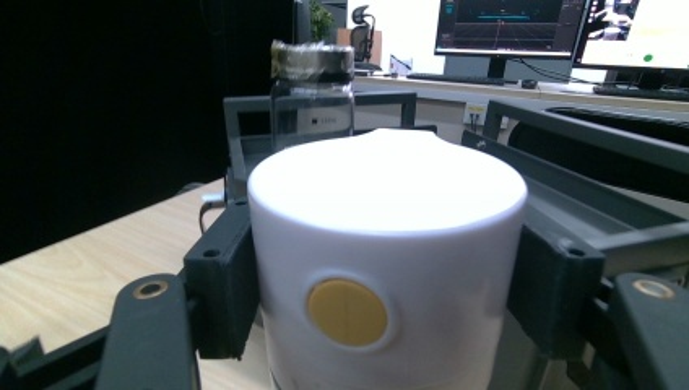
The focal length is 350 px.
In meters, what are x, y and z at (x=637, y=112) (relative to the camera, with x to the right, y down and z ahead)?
(1.073, -0.299, 1.279)

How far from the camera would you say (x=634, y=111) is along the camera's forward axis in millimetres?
1285

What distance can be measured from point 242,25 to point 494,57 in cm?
121.1

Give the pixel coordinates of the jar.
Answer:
(312, 90)

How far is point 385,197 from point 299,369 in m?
0.042

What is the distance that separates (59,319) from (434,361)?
1.391 feet

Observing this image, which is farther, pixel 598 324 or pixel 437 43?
pixel 437 43

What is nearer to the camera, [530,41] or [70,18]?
[70,18]

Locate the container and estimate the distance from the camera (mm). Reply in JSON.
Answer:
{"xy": [387, 268], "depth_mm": 61}

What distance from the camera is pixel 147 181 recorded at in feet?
4.878

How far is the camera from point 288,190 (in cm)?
7.2

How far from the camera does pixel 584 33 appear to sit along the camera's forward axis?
152.1 cm

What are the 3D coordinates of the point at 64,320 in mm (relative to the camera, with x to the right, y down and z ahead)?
(-279, 126, 350)

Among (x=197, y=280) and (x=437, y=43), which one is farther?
(x=437, y=43)

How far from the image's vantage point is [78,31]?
116.2cm

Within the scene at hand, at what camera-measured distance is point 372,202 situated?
6.6 cm

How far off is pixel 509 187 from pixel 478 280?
0.021 meters

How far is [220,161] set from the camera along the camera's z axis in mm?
1795

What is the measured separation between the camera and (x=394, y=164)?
8.3cm
